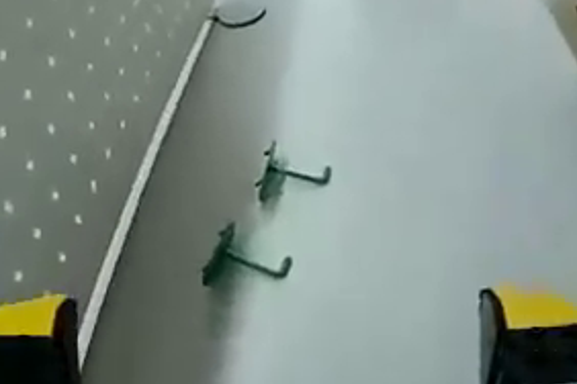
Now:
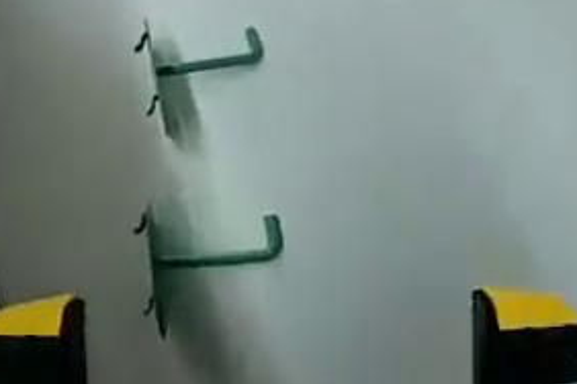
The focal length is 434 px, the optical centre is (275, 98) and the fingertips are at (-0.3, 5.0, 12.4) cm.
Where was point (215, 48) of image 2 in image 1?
[306, 169]
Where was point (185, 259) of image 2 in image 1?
[236, 256]
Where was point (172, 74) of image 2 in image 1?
[276, 172]
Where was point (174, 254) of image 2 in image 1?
[233, 250]
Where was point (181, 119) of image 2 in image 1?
[270, 195]
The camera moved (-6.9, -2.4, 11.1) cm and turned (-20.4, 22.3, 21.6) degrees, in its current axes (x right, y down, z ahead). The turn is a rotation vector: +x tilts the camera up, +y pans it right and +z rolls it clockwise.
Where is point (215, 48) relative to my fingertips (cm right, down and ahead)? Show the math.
In image 1: (306, 169)
Lens distortion: small
Without the rotation = (306, 169) rotated by (20.4, -22.3, -21.6) degrees = (129, 30)
Disparity in x = 129 - 215 = -86 px
Pixels from centre = 129 - 275 = -146 px
Depth = (focal length * move right - pixels from centre * move ahead) / disparity = (434 * (-6.9) - (-146) * 11.1) / (-86) = (-2994.6 - (-1620.6)) / (-86) = -1374 / (-86) = 16.0 cm
Right of the camera = (x - centre x) * depth / focal length = (215 - 275) * 16.0 / 434 = -2.2 cm
Down from the camera = (y - centre y) * depth / focal length = (48 - 98) * 16.0 / 434 = -1.8 cm
Offset = (right, down, depth) - fingertips = (-2.2, -1.8, 16.0) - (-0.3, 5.0, 12.4) = (-1.9, -6.8, 3.6) cm
If I closed now, would that point be between the fingertips? no
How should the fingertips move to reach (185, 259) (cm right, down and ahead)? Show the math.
In image 1: (236, 256)
Lens distortion: large, but it has little effect on this depth
Without the rotation = (236, 256) rotated by (20.4, -22.3, -21.6) degrees = (98, 139)
Disparity in y = 139 - 259 = -120 px
Pixels from centre = 139 - 98 = 41 px
Depth = (focal length * move down - pixels from centre * move ahead) / disparity = (434 * (-2.4) - 41 * 11.1) / (-120) = (-1041.6 - 455.1) / (-120) = -1496.7 / (-120) = 12.5 cm
Right of the camera ≈ -2.8 cm
Down from the camera ≈ 5.0 cm
Offset = (right, down, depth) - fingertips = (-2.8, 5.0, 12.5) - (-0.3, 5.0, 12.4) = (-2.5, 0.0, 0.1) cm
If I closed now, would that point be between the fingertips? maybe
